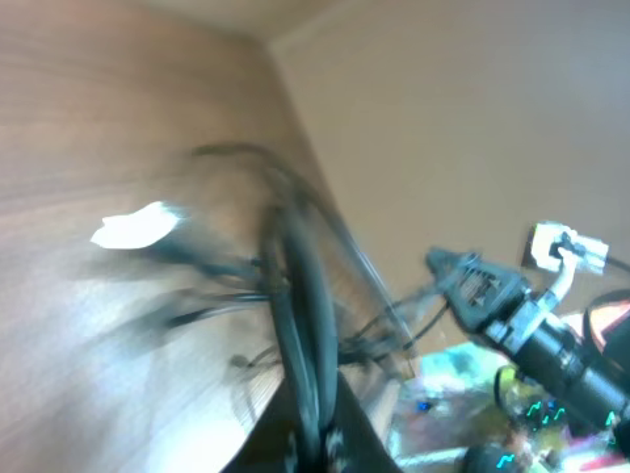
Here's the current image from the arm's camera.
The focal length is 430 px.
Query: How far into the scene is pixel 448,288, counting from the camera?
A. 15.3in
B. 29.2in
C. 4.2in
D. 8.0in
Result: A
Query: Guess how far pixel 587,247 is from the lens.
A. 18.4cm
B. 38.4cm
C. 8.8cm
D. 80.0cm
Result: B
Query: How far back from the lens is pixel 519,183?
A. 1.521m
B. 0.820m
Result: B
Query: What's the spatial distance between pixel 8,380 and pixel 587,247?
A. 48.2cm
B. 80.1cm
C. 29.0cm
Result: A
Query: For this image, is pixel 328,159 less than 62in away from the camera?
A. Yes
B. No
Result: A
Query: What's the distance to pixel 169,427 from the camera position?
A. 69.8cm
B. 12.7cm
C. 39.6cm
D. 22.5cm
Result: C
